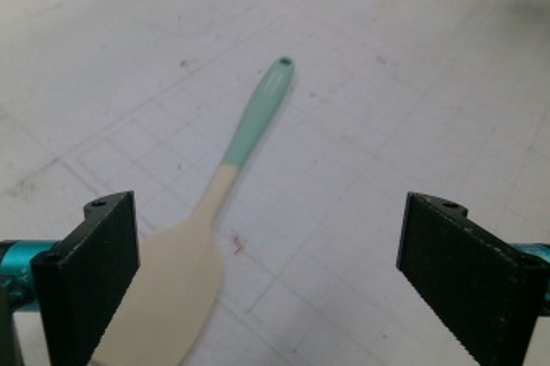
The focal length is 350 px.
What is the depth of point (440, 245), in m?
0.083
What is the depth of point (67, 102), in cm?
20.8
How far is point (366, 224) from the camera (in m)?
0.178
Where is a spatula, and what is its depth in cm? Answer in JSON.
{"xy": [162, 314], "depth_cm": 14.4}
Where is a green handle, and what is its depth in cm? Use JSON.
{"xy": [274, 85], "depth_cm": 23.4}
